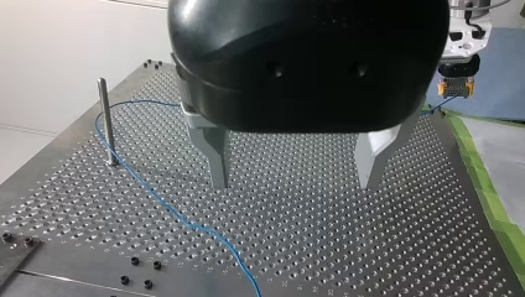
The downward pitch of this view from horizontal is 33 degrees.
